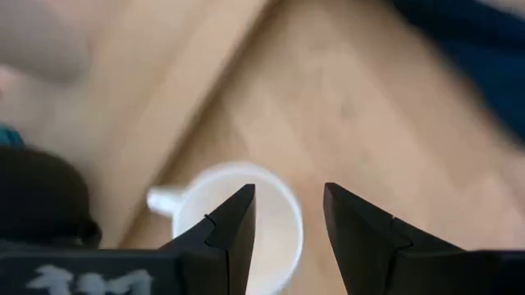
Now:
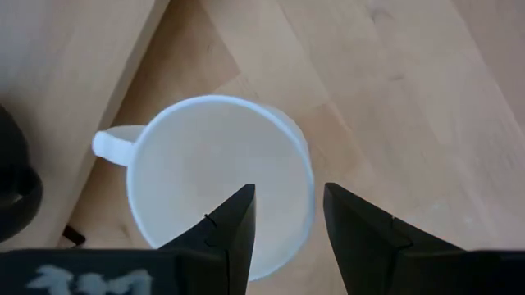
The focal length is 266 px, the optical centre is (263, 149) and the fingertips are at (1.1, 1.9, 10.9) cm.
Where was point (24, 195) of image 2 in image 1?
[86, 238]
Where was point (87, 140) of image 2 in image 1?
[137, 196]
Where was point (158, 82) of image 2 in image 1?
[189, 157]
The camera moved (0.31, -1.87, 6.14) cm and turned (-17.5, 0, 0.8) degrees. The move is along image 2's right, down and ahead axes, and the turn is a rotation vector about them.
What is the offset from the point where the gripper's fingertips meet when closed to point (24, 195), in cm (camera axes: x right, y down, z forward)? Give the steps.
Same point in image 1: (86, 238)
Lens distortion: small
With the camera's turn undone = (86, 238) rotated by (17.5, 0, -0.8) degrees = (96, 156)
Disparity in x = 96 − 24 = 72 px
Pixels from centre = 96 − 263 = -167 px
Depth = (focal length × move right − pixels from centre × move ahead) / disparity = (266 × 0.31 − (-167) × 6.14) / 72 = (82.46 − (-1025.38)) / 72 = 1107.84 / 72 = 15.4 cm
Right of the camera ≈ -14.0 cm
Down from the camera ≈ 2.7 cm
Offset = (right, down, depth) − fingertips = (-14.0, 2.7, 15.4) − (1.1, 1.9, 10.9) = (-15.1, 0.8, 4.5) cm
Between the fingers? no
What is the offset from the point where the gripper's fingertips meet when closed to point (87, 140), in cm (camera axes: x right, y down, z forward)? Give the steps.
Same point in image 1: (137, 196)
Lens distortion: small
With the camera's turn undone = (137, 196) rotated by (17.5, 0, -0.8) degrees = (138, 116)
Disparity in x = 138 − 87 = 51 px
Pixels from centre = 138 − 263 = -125 px
Depth = (focal length × move right − pixels from centre × move ahead) / disparity = (266 × 0.31 − (-125) × 6.14) / 51 = (82.46 − (-767.5)) / 51 = 849.96 / 51 = 16.7 cm
Right of the camera ≈ -11.2 cm
Down from the camera ≈ -0.5 cm
Offset = (right, down, depth) − fingertips = (-11.2, -0.5, 16.7) − (1.1, 1.9, 10.9) = (-12.3, -2.4, 5.8) cm
Between the fingers? no
